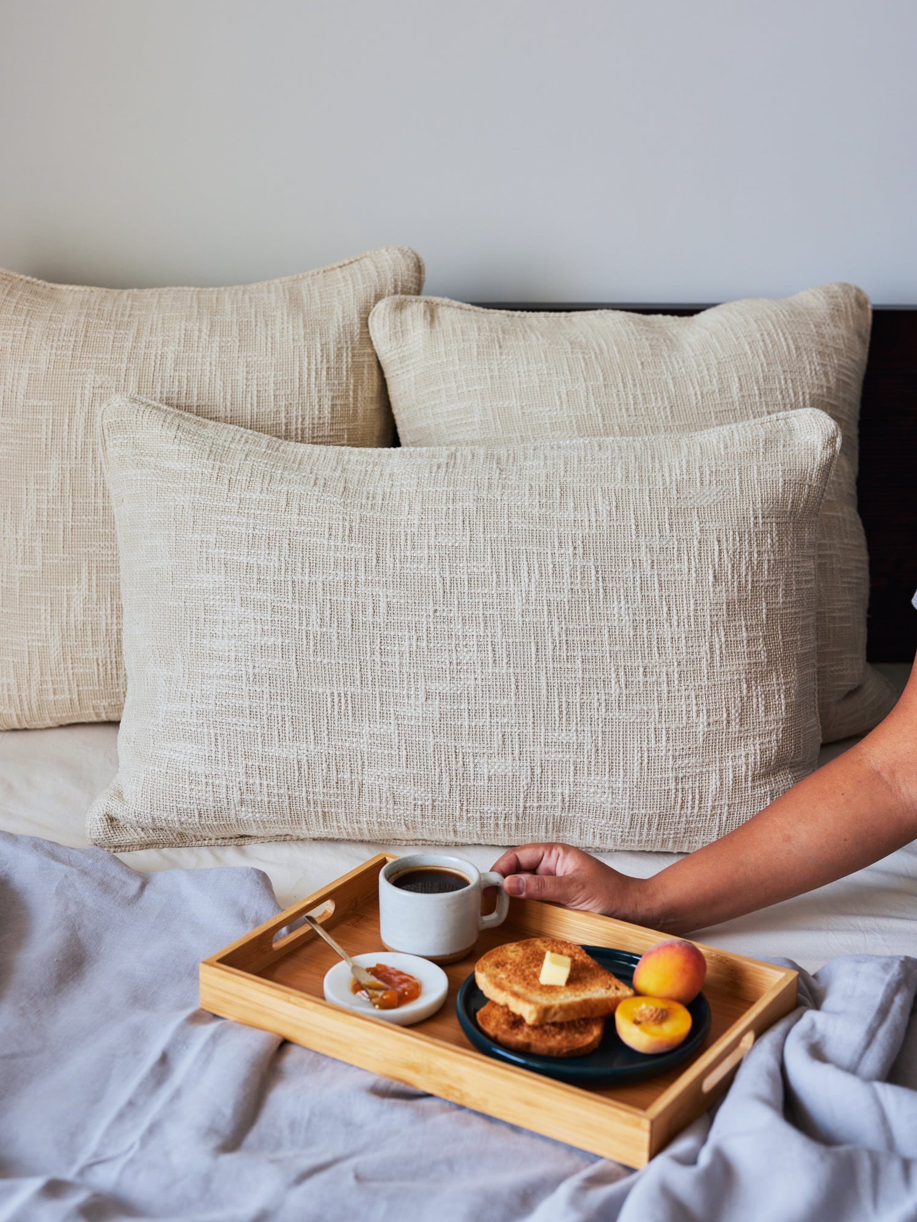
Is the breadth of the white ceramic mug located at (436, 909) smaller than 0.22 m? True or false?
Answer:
true
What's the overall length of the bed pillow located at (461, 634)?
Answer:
about 0.69 m
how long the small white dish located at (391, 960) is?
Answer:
about 0.10 m
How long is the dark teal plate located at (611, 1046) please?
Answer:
about 0.18 m
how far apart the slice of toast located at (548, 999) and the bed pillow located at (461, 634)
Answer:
about 0.48 m
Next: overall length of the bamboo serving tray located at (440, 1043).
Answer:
about 0.42 m
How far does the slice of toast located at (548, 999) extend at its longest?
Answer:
about 0.12 m
